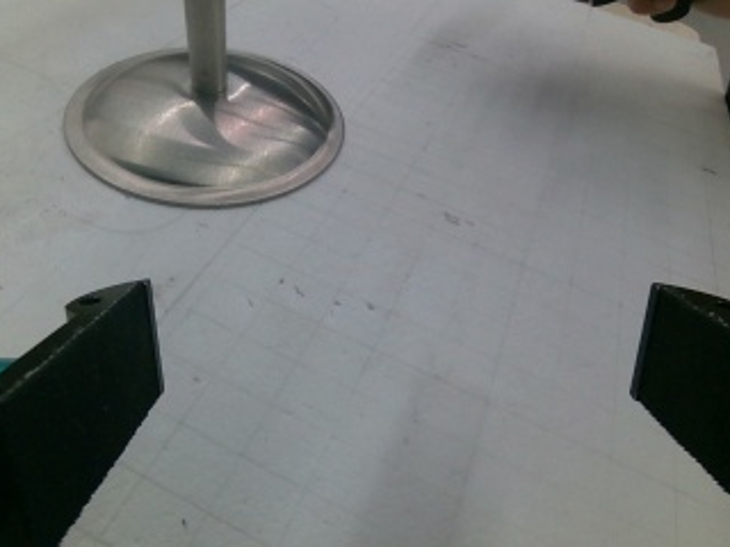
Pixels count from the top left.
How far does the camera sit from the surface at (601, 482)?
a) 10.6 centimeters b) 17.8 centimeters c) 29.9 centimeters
b) 17.8 centimeters
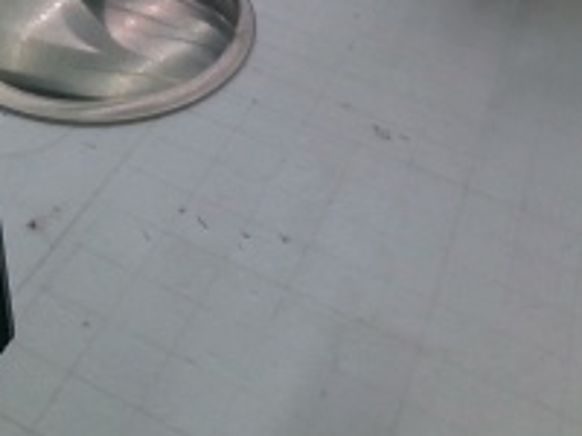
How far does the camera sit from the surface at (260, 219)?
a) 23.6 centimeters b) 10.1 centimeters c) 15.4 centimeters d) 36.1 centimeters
a) 23.6 centimeters
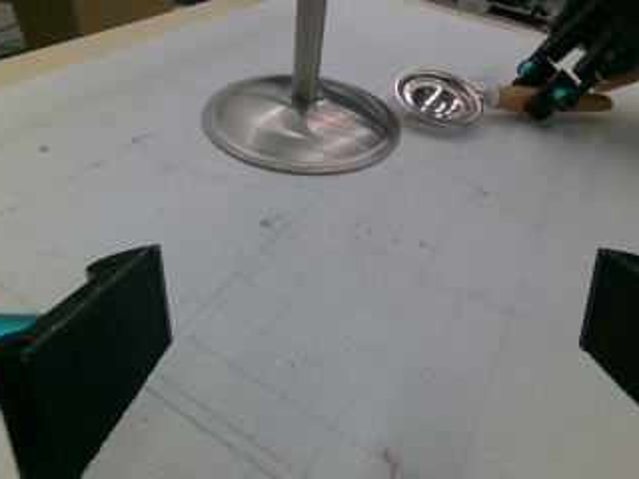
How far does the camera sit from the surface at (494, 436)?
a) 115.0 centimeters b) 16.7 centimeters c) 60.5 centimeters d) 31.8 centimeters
b) 16.7 centimeters
